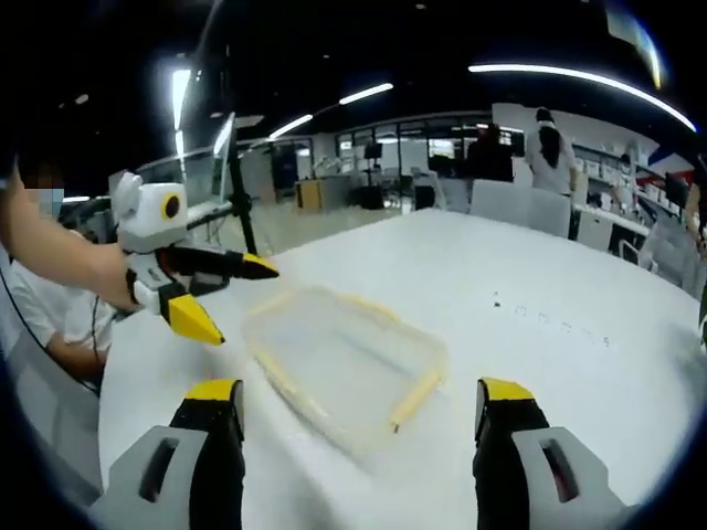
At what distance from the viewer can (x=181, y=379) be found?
8.31 inches

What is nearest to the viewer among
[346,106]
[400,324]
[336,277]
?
[400,324]

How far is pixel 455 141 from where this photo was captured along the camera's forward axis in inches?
155.69

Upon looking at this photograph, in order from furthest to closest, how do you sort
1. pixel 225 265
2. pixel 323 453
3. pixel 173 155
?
pixel 173 155 → pixel 225 265 → pixel 323 453

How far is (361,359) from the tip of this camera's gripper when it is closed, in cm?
13.5

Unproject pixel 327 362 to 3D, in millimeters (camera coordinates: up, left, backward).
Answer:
(-104, 34, -251)

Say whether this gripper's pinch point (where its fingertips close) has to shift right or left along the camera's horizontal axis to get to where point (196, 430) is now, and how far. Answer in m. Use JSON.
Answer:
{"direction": "left", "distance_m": 0.068}

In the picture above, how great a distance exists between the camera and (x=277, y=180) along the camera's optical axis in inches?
192.43

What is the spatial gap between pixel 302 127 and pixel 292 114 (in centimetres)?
44.2

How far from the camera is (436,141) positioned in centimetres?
414.0

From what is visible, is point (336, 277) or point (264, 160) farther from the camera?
point (264, 160)

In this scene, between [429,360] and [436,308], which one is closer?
[429,360]

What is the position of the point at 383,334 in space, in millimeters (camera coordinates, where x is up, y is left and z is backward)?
(-80, -34, -291)

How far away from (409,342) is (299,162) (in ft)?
18.239

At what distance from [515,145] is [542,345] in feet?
10.374

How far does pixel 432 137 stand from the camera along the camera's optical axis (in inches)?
163.50

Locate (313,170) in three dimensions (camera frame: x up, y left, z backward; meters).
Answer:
(2.337, 1.022, -4.984)

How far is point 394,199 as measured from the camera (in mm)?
4717

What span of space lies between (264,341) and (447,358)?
0.761 feet

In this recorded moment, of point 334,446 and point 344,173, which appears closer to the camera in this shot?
point 334,446

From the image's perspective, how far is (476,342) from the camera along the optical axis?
256mm

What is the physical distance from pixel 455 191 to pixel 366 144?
10.094 ft

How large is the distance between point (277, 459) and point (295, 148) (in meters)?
5.761

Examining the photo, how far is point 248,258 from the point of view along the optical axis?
0.254m

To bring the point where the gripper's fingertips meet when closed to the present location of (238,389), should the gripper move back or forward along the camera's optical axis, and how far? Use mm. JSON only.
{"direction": "back", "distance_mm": 38}

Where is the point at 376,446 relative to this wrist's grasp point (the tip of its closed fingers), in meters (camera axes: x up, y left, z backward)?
(-0.092, -0.004, -0.028)

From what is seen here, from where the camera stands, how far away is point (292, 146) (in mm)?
4777
